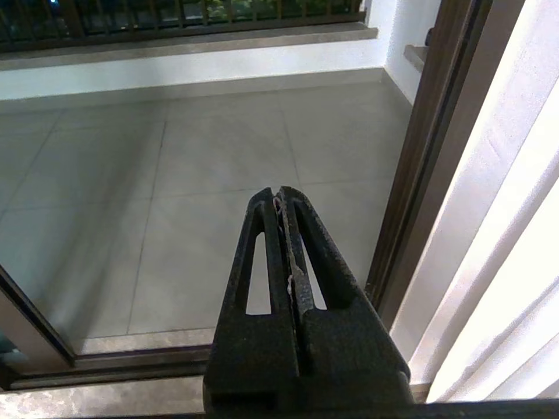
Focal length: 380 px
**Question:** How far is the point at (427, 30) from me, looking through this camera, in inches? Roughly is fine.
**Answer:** 71 in

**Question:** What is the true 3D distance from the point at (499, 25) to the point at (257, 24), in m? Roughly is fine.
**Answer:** 1.88 m

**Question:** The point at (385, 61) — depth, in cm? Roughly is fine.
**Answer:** 225 cm

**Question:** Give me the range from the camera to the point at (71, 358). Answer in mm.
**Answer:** 997 mm

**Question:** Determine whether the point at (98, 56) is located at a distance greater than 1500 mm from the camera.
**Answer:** yes

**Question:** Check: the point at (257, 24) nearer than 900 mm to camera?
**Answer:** no

